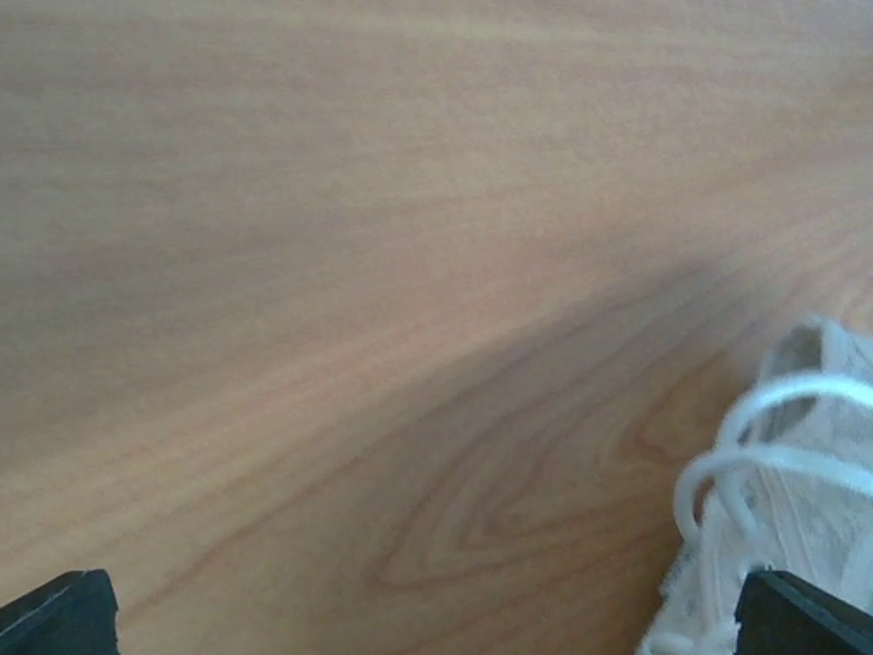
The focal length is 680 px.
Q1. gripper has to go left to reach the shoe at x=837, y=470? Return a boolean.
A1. False

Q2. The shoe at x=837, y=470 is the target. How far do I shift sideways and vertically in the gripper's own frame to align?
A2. 10.3 centimetres to the right, then 2.1 centimetres down.

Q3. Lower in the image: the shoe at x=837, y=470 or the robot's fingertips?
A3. The robot's fingertips.

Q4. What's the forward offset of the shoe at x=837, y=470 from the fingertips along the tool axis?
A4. 6.9 centimetres.

